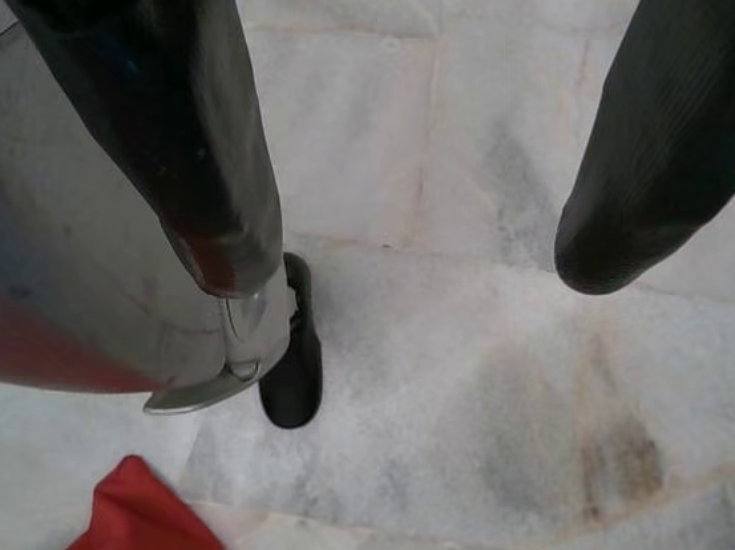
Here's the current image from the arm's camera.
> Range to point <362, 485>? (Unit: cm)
Approximately 57.2 cm.
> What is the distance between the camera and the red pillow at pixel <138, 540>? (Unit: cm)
Approximately 48.7 cm.
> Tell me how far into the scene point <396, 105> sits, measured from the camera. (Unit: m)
Approximately 0.631 m.
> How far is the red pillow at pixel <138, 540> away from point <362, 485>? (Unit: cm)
Approximately 22.5 cm.
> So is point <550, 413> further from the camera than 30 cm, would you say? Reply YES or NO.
YES.
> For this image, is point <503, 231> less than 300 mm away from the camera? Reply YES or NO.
NO.
